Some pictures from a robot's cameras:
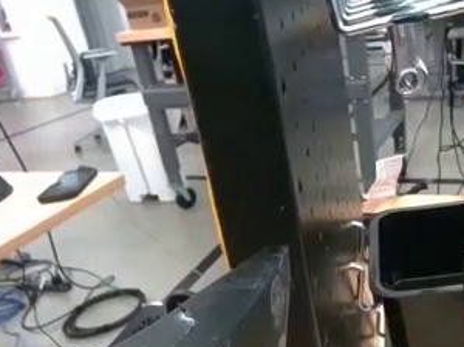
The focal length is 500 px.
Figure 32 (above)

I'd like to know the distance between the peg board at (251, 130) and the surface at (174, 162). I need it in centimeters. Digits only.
311
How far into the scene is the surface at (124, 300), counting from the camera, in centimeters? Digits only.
233
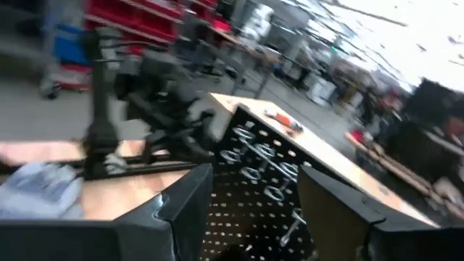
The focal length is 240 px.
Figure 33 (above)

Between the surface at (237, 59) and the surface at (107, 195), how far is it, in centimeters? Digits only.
342
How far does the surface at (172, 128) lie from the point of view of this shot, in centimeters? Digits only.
39
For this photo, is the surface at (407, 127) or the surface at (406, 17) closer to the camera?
surface at (407, 127)
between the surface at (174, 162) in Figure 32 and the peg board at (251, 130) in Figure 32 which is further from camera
surface at (174, 162) in Figure 32
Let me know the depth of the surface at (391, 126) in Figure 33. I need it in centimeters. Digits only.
214
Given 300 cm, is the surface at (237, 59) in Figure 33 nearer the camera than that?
No.
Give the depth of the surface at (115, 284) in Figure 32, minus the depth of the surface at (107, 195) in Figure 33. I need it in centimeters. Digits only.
183
